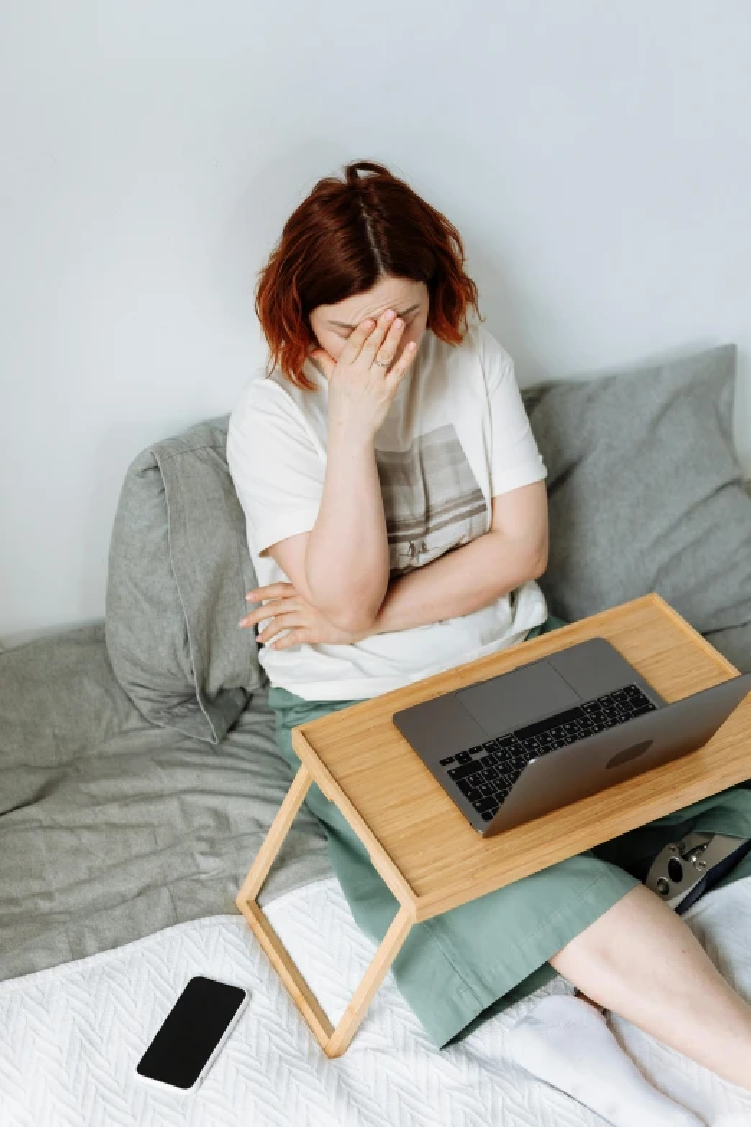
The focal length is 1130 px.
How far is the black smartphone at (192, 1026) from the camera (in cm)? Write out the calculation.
Edge pixels: (224, 982), (162, 1085)
Actual span parallel to the image plane: about 14.4 cm
Span in pixels = sqrt((224 - 162)^2 + (1085 - 982)^2) = 120 px
Distance = focal length * actual span / span in pixels = 1130 * 14.4 / 120 = 135.6 cm
